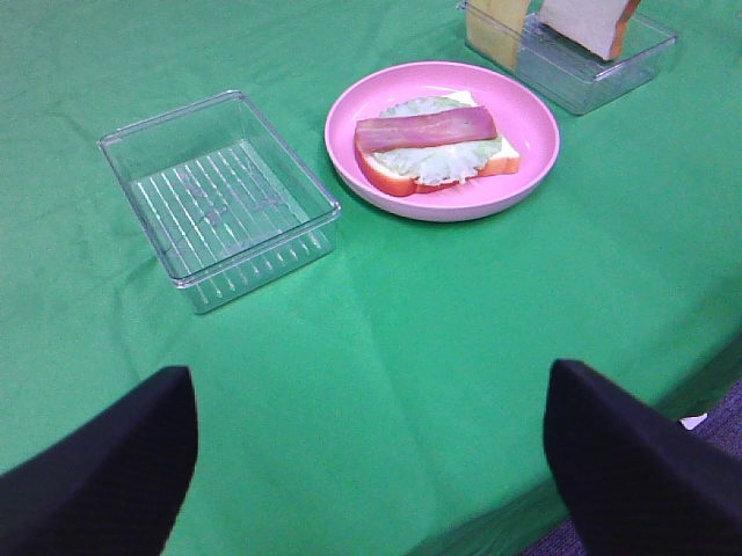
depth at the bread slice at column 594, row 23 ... 62.8 cm
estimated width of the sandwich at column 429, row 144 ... 12.9 cm
